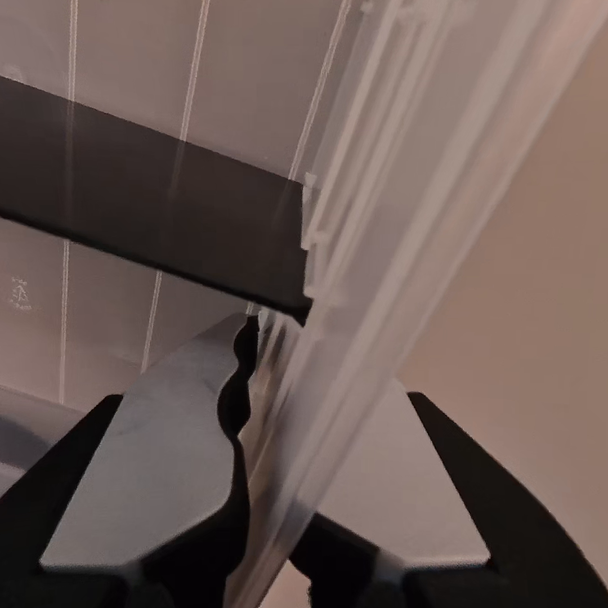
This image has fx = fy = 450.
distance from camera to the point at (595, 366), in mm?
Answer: 167 millimetres.
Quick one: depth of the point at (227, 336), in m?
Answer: 0.113 metres.
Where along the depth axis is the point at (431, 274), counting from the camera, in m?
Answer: 0.050 metres.
